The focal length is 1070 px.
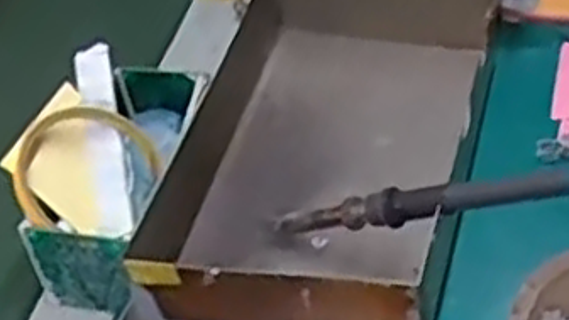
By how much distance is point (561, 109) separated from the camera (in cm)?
70.2

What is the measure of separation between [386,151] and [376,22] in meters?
0.116

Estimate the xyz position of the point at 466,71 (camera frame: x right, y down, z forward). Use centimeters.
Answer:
(12.1, -5.9, 70.2)

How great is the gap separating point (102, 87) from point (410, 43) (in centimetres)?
21.6

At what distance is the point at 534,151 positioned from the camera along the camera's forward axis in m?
0.670

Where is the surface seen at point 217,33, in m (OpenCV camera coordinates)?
(-0.049, -0.094, 0.796)

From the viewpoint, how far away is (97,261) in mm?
600

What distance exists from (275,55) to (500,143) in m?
0.182

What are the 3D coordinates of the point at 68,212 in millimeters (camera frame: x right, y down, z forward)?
(-121, 30, 621)

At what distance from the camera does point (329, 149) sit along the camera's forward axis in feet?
2.242

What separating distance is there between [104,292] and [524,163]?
26.8cm

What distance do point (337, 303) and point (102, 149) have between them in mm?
187

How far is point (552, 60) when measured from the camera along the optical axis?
29.15 inches

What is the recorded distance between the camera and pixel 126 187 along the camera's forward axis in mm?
645

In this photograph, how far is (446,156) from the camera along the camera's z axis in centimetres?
63.6

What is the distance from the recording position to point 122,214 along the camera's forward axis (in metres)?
0.634

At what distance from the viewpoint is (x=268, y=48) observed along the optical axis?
0.765 meters

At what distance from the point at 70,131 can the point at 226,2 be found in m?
0.220
